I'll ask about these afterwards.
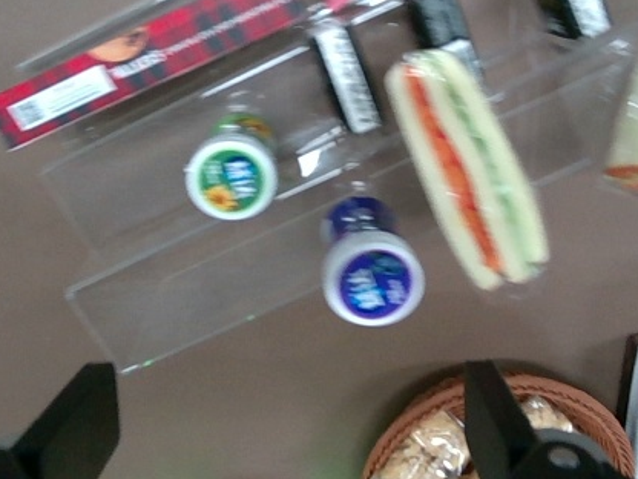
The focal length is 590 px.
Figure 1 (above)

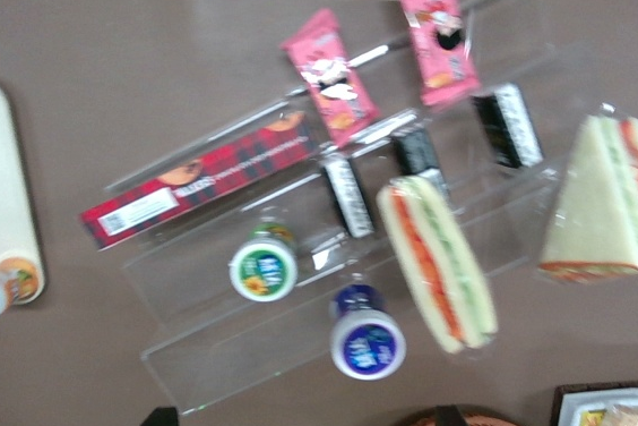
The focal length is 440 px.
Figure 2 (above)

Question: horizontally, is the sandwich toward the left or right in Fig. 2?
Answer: right

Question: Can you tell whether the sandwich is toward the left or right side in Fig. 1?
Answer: right

